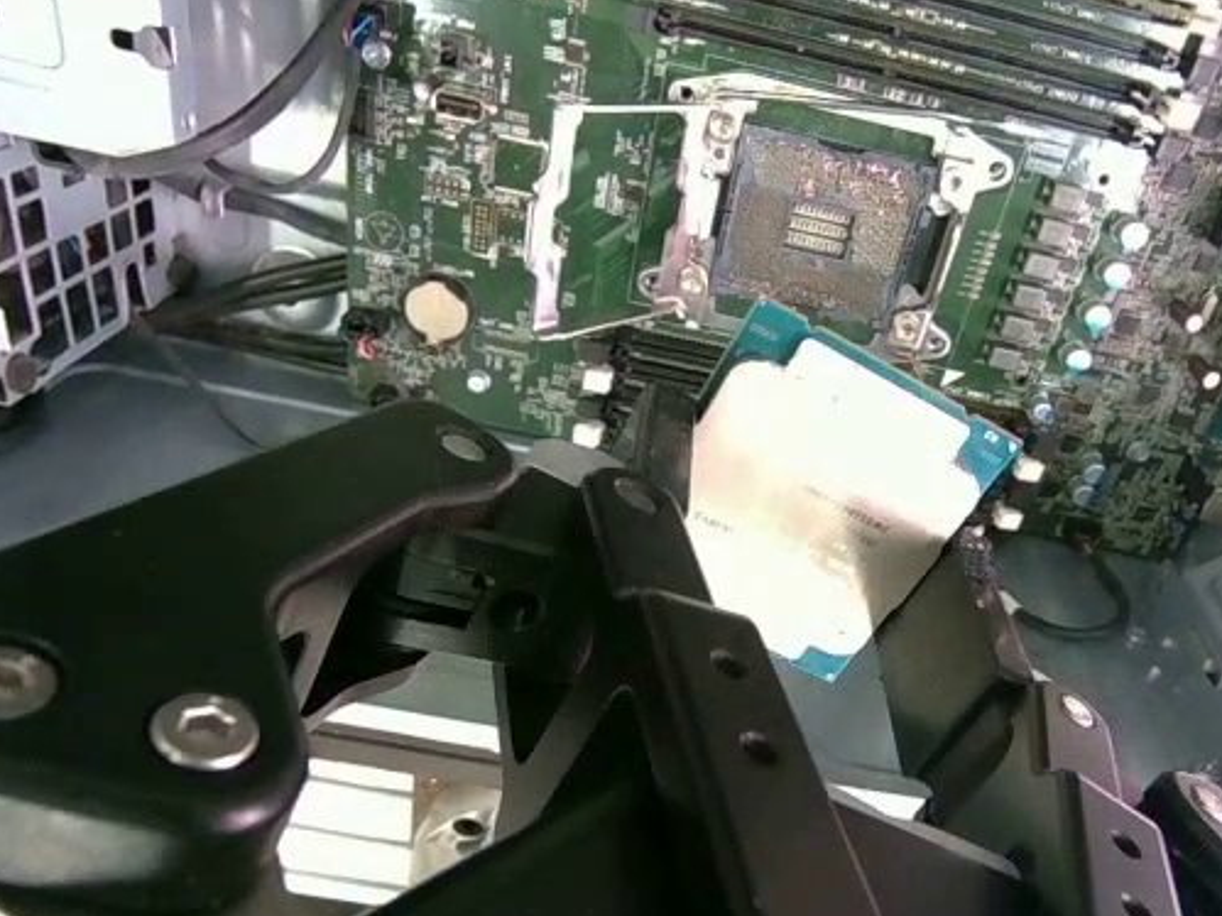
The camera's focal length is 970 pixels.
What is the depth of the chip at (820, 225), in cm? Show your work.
Actual span ~ 5.8 cm
Endpoints: (724, 208), (912, 243)
Span in pixels = sqrt((912 - 724)**2 + (243 - 208)**2) = 191 px
Distance = focal length * actual span / span in pixels = 970 * 5.8 / 191 = 29.5 cm
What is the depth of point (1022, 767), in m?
0.11
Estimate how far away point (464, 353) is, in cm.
32.3
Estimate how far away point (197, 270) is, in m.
0.33
